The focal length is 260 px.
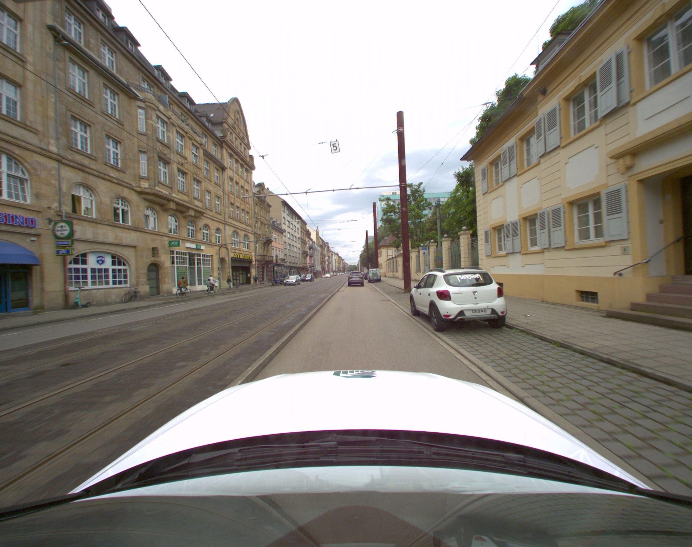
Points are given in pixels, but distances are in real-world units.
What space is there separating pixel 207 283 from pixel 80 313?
12073 mm

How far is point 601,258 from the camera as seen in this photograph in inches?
277

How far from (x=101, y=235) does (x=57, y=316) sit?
6.78 metres

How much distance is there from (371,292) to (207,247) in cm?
2001

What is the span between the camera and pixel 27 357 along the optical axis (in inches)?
198

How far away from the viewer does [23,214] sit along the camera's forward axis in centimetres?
1295

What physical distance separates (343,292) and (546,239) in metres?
13.8

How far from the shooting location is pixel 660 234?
20.5 ft

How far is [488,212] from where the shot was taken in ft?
43.0

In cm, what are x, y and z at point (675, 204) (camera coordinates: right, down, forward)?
(763, -157, 609)

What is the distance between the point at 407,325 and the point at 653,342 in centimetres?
463

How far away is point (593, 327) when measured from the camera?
18.0 ft

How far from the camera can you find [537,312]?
7.43 m

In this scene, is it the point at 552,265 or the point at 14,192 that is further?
the point at 14,192

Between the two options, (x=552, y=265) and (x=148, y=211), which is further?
(x=148, y=211)

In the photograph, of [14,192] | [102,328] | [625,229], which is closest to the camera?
[625,229]

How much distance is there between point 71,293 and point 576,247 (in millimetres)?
24080

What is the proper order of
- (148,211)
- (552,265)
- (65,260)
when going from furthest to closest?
(148,211)
(65,260)
(552,265)

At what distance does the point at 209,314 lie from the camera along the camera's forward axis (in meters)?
10.1

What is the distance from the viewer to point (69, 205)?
15.2m

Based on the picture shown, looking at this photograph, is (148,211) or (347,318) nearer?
(347,318)

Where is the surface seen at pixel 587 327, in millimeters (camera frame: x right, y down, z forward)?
(5057, 1177, 5533)

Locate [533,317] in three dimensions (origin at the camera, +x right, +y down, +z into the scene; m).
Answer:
(4.86, 1.20, 6.88)
